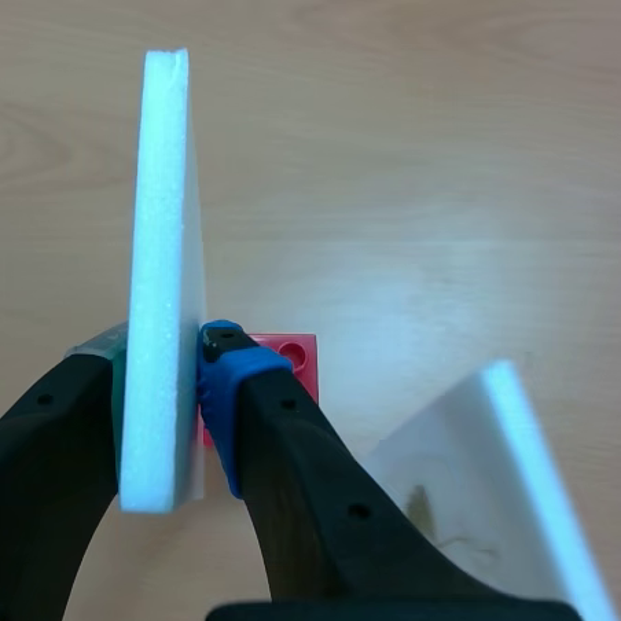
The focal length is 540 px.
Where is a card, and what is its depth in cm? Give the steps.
Pixel: (160, 275)
Opposite edges: (159, 513), (170, 51)
Span in the image = √((170 - 159)² + (513 - 51)²) = 462 px
True span ≈ 8.2 cm
Depth = focal length · true span / span in the image = 540 · 8.2 / 462 = 9.6 cm
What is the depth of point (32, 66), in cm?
25.9
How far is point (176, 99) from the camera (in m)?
0.097
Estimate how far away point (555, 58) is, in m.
0.254
